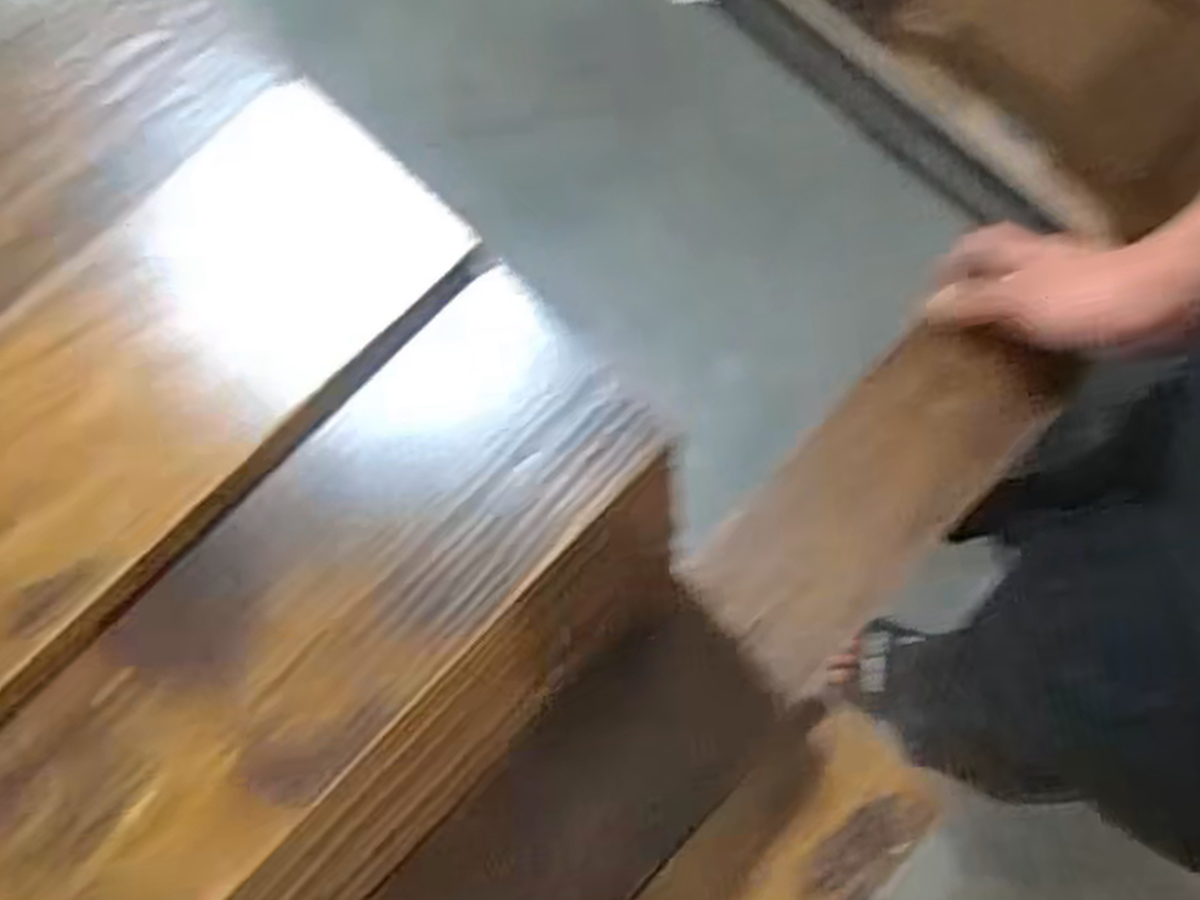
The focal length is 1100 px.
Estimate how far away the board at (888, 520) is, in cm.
64.8
